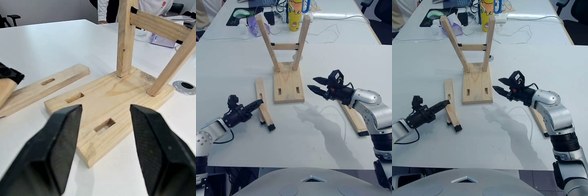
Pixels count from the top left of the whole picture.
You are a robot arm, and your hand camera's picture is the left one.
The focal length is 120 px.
How far is the surface at x=125, y=146 from where the picture was taken?
A) 0.19 metres B) 0.32 metres
=> A) 0.19 metres
Please estimate how far the surface at x=62, y=50 lies from the surface at x=186, y=44.
A) 0.17 metres B) 0.26 metres C) 0.56 metres D) 0.38 metres
=> D) 0.38 metres
Now determine: the surface at x=186, y=44 or the surface at x=62, y=50, which is farther from the camera?
A) the surface at x=62, y=50 B) the surface at x=186, y=44
=> A) the surface at x=62, y=50
